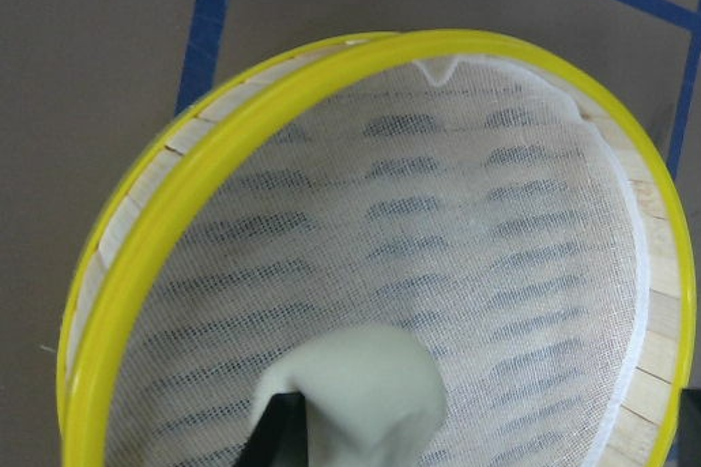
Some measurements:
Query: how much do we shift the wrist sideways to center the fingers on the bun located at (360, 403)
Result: For the fingers to line up with the bun located at (360, 403), the hand should shift 3.4 centimeters to the left.
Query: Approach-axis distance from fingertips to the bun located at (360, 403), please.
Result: The fingertips would draw level with the bun located at (360, 403) after a forward move of 0.8 centimeters.
